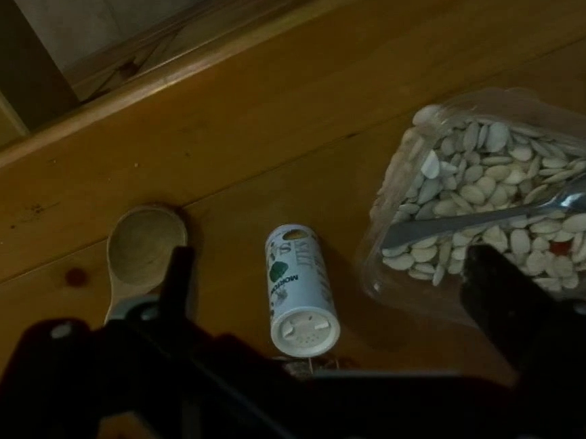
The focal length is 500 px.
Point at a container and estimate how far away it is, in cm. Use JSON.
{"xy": [304, 321], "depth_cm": 29.8}
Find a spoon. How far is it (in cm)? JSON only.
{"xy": [150, 231], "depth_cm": 36.7}
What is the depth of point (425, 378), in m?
0.095
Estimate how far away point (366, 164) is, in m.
0.343
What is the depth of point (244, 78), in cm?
31.8
